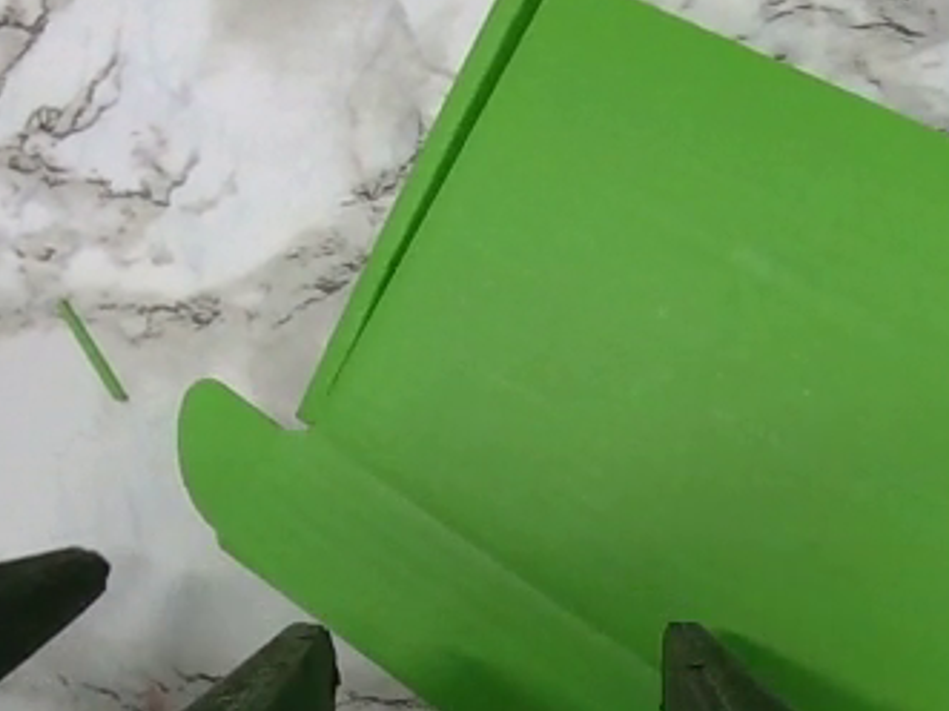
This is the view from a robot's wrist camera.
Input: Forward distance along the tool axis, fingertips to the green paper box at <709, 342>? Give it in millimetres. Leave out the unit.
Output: 33
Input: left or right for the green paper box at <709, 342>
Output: right
